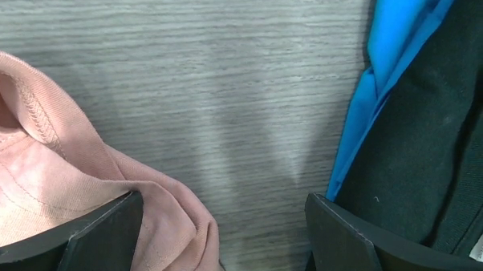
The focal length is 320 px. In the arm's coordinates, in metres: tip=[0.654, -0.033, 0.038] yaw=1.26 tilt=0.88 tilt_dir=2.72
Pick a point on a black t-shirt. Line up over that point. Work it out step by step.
Black t-shirt: pixel (431, 155)
Going straight down, the gripper lands at: (218, 198)
Offset right in the image ≈ 0.087 m
Offset up in the image ≈ 0.023 m
Image right, in the arm's axes = (cos(yaw), sin(yaw)) = (cos(1.26), sin(1.26)) = (0.306, 0.952)
Image up, in the arm's axes = (-sin(yaw), cos(yaw)) = (-0.952, 0.306)
Move = offset right · image right + offset up · image up = 0.087 · (0.306, 0.952) + 0.023 · (-0.952, 0.306) = (0.005, 0.090) m
Goal = tip + move = (0.654, -0.033) + (0.005, 0.090) = (0.659, 0.057) m
Distance to move = √(0.005² + 0.090²) = 0.090 m
Lined up before the move (within 0.02 m)? 0.090 ≥ 0.02, so no
